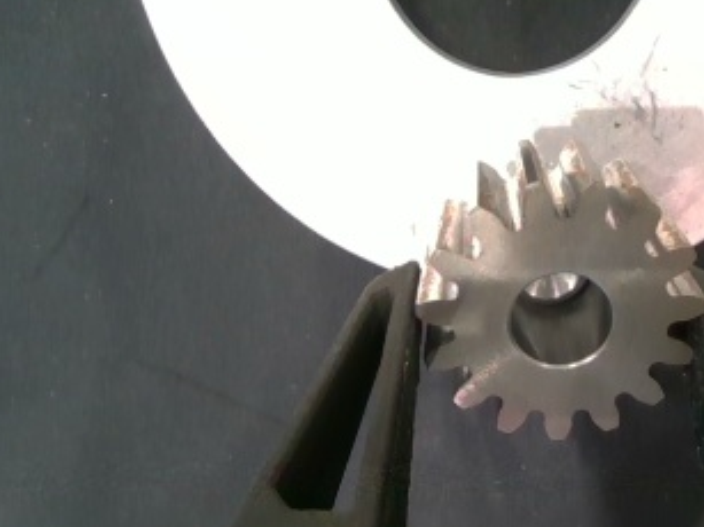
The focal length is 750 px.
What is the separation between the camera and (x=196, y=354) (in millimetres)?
182

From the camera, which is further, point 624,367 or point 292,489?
point 624,367

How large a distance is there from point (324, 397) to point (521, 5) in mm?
88

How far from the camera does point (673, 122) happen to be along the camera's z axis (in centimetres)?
13.6

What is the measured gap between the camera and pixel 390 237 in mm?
155

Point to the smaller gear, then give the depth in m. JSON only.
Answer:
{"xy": [560, 326], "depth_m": 0.115}

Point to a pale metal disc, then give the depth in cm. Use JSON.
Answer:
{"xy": [280, 85], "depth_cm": 14.8}

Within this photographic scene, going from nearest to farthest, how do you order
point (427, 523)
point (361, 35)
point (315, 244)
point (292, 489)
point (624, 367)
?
1. point (292, 489)
2. point (624, 367)
3. point (361, 35)
4. point (315, 244)
5. point (427, 523)

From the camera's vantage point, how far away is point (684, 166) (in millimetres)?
138

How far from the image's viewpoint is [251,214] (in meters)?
0.166

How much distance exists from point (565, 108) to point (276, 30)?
5.6cm

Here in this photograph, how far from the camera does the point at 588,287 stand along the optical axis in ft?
0.375

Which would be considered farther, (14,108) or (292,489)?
(14,108)

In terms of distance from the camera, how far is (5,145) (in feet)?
0.563

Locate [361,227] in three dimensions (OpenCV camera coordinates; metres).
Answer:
(0.003, -0.007, 0.155)

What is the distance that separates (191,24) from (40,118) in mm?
42

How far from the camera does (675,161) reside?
0.138m

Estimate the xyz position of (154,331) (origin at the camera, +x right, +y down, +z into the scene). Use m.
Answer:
(-0.044, 0.016, 0.182)
